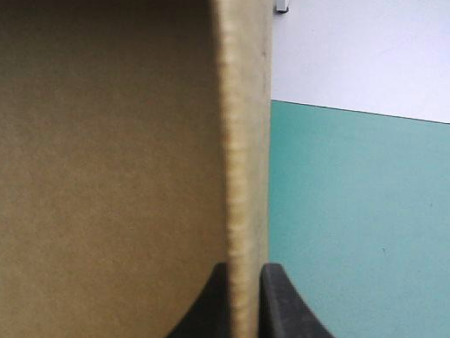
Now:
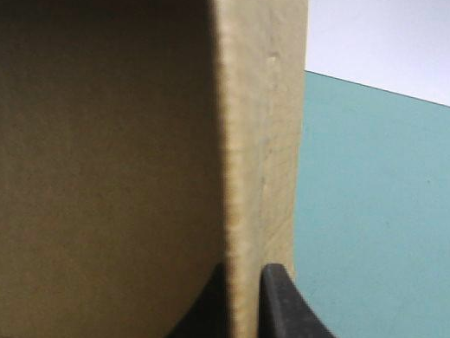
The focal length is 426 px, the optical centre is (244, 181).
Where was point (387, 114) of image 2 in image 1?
[388, 140]
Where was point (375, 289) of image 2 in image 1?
[367, 316]
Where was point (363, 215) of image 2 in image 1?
[359, 242]
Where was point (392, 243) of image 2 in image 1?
[387, 269]
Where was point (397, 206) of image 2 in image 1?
[395, 231]
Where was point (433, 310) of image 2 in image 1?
[427, 337]
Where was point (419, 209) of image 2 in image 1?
[418, 233]
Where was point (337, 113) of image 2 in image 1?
[336, 145]
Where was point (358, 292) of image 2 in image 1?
[349, 319]
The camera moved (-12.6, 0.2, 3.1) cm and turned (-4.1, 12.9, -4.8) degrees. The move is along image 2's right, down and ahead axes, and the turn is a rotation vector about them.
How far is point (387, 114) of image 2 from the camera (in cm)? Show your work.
Same point in image 1: (388, 140)
Lens distortion: small
With the camera's turn undone = (388, 140) rotated by (4.1, -12.9, 4.8) degrees = (292, 119)
Shift in x = 292 - 387 = -95 px
Pixels from centre = 292 - 244 = 48 px
Depth = (focal length * move right - pixels from centre * move ahead) / shift = (426 * (-12.6) - 48 * 3.1) / (-95) = (-5367.6 - 148.8) / (-95) = -5516.4 / (-95) = 58.1 cm
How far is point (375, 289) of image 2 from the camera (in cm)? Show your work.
Same point in image 1: (367, 316)
Lens distortion: small
With the camera's turn undone = (367, 316) rotated by (4.1, -12.9, 4.8) degrees = (257, 284)
Shift in x = 257 - 375 = -118 px
Pixels from centre = 257 - 244 = 13 px
Depth = (focal length * move right - pixels from centre * move ahead) / shift = (426 * (-12.6) - 13 * 3.1) / (-118) = (-5367.6 - 40.3) / (-118) = -5407.9 / (-118) = 45.8 cm
